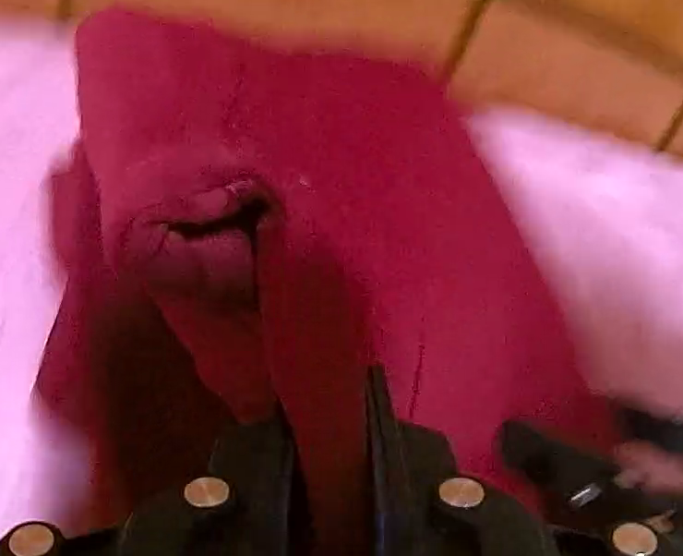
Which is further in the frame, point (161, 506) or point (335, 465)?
point (335, 465)

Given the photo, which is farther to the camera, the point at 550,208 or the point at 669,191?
the point at 669,191

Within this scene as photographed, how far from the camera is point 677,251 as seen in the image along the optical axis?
476 millimetres

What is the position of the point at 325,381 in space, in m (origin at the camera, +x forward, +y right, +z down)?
(0.115, -0.003, 0.021)

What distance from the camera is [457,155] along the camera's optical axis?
10.19 inches

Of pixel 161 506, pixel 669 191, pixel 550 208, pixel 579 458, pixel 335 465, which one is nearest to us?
pixel 161 506

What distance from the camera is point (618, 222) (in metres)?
0.467

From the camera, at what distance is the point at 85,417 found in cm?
19.2

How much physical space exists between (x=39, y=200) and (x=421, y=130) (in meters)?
0.199

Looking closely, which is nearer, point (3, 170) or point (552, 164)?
point (3, 170)

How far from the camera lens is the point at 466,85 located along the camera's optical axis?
22.66 inches

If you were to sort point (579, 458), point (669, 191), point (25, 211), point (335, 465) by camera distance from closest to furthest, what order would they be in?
1. point (335, 465)
2. point (579, 458)
3. point (25, 211)
4. point (669, 191)

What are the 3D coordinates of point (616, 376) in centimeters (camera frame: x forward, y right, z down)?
(33.2, 17.6, 6.5)

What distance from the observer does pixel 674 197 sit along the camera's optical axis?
1.943 ft

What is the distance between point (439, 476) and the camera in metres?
0.089

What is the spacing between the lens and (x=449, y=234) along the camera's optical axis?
0.748ft

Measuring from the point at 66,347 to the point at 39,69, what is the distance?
25.8 cm

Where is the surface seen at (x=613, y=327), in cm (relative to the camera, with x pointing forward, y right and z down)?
(36.3, 18.9, 3.6)

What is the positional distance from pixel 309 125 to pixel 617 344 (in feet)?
0.852

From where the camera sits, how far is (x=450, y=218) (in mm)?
233

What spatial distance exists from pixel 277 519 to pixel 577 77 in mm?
638

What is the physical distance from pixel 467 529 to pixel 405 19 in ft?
1.712

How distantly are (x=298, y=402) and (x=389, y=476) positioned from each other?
28 millimetres
